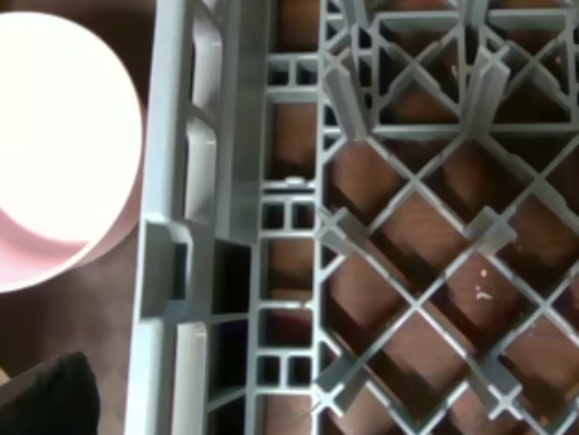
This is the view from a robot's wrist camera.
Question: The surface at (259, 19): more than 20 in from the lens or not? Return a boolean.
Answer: False

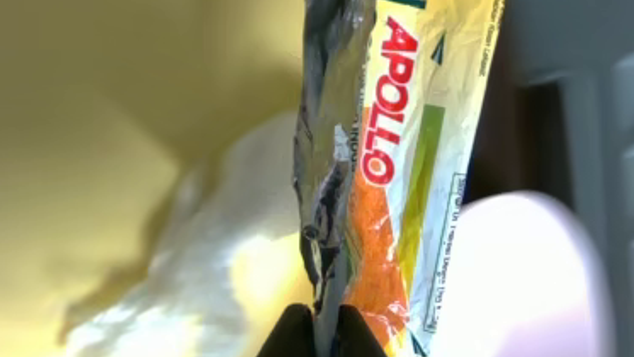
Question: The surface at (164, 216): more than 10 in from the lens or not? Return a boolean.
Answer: False

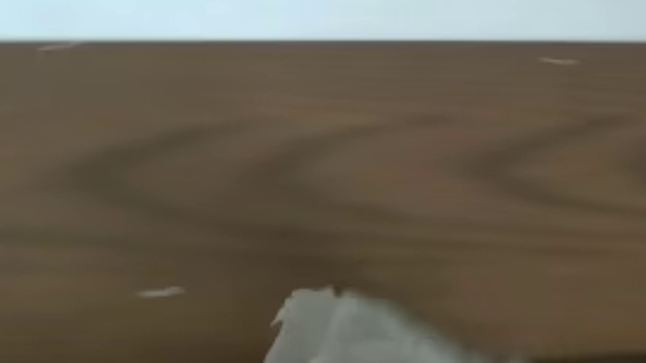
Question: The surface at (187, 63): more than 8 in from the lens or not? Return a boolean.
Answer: True

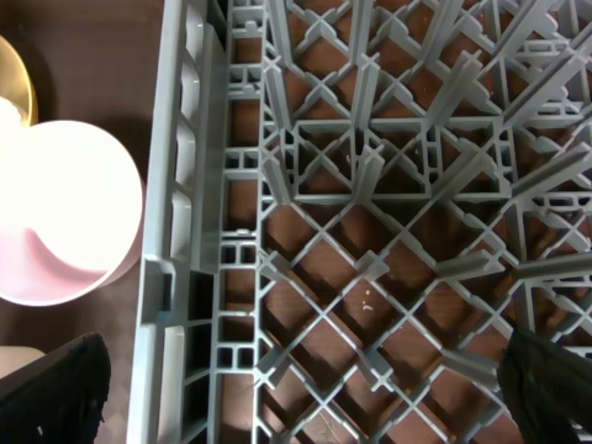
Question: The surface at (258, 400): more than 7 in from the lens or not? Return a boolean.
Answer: True

